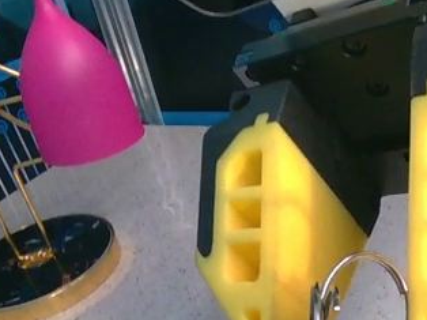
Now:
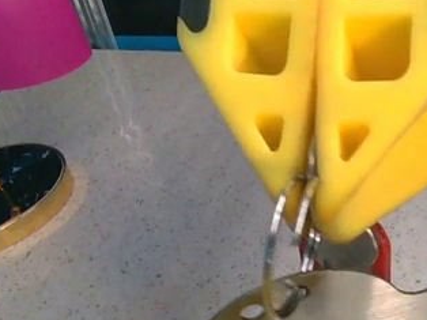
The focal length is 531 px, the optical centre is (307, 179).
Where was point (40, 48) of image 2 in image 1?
[99, 128]
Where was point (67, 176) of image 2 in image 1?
[115, 245]
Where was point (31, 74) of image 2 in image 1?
[91, 151]
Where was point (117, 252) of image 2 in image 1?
out of view
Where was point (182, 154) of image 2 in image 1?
hidden
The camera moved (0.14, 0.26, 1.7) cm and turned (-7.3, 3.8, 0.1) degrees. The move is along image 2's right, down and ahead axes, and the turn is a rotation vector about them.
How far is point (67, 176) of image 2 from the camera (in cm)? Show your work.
Same point in image 1: (115, 245)
Lens distortion: small
With the camera's turn undone = (115, 245) rotated by (7.3, -3.8, -0.1) degrees = (76, 178)
Shift in x = 76 - 67 = 9 px, too small to triangulate
Estimated depth ≈ 50.5 cm
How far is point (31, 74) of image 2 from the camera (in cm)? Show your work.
Same point in image 1: (91, 151)
Lens distortion: small
With the camera's turn undone = (91, 151) rotated by (7.3, -3.8, -0.1) degrees = (45, 81)
Shift in x = 45 - 31 = 14 px
Pixels from centre = 45 - 307 = -262 px
Depth = (focal length × move right - pixels from centre × move ahead) / shift = (531 × 0.14 - (-262) × 1.7) / 14 = (74.34 - (-445.4)) / 14 = 519.74 / 14 = 37.1 cm
